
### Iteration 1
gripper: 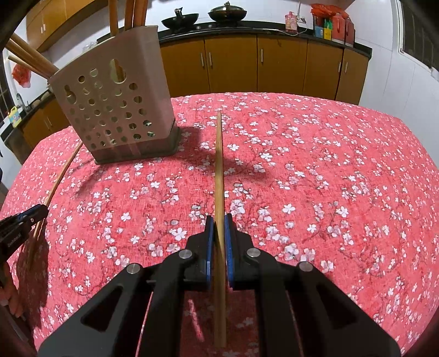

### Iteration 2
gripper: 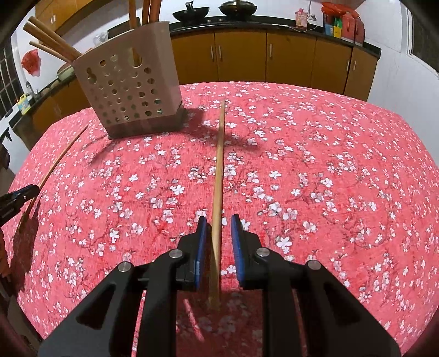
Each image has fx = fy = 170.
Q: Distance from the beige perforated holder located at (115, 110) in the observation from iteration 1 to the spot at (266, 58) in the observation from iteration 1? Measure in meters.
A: approx. 1.294 m
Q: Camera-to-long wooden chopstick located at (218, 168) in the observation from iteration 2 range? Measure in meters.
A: approx. 0.169 m
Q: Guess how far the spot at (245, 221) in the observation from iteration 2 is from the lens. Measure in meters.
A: approx. 0.132 m
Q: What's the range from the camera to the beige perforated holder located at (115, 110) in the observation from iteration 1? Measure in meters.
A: approx. 0.141 m
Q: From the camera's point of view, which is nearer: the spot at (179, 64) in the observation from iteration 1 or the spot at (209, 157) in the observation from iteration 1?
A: the spot at (209, 157) in the observation from iteration 1
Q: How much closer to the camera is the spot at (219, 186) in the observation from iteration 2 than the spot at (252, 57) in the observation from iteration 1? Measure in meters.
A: 0.861 m
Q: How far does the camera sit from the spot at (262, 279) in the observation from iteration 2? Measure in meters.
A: approx. 0.062 m
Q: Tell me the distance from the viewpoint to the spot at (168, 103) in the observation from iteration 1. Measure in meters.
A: approx. 0.180 m
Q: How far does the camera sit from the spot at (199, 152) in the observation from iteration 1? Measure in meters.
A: approx. 0.190 m
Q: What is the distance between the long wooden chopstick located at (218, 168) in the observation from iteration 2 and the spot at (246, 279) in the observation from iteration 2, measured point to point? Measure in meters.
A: approx. 0.119 m
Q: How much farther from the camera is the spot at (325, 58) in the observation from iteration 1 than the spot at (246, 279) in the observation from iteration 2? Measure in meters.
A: 0.875 m
